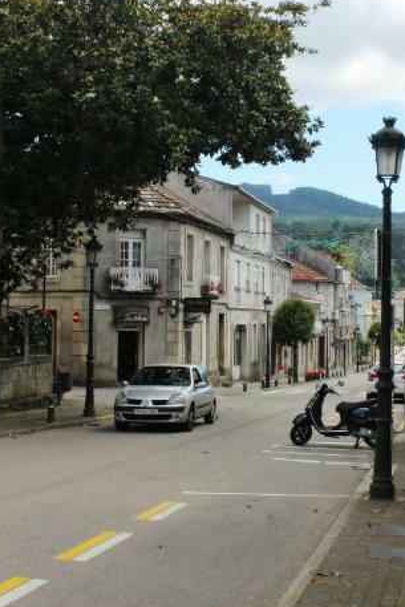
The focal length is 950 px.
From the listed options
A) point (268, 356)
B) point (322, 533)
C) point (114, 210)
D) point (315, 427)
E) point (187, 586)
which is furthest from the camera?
point (268, 356)

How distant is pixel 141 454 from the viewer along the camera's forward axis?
56.0 feet

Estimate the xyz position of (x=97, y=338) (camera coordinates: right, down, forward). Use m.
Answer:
(-4.63, 1.51, 42.74)

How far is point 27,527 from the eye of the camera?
9.91m

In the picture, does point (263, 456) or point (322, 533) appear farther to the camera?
point (263, 456)

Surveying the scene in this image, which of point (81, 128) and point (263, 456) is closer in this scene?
point (263, 456)

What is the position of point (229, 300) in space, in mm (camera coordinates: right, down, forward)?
(1428, -153, 50985)

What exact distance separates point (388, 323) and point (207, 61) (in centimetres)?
1163

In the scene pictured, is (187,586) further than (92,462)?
No

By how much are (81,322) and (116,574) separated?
34.9 metres

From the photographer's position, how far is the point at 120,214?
1000 inches

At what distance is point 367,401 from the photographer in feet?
62.0

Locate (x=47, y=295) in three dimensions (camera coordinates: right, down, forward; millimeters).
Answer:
(-6951, -377, 43357)

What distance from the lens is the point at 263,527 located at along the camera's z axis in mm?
10163

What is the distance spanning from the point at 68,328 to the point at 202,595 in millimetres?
35841

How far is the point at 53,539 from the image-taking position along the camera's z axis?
9.31 meters

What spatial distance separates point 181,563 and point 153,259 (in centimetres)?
3453

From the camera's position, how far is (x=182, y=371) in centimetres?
2389

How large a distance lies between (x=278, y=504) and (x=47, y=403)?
17.4 meters

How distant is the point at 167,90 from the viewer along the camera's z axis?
21.1 metres

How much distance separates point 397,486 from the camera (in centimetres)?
1291

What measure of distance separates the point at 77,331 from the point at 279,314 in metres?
18.5

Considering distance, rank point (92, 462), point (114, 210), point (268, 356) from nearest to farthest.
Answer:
point (92, 462) → point (114, 210) → point (268, 356)
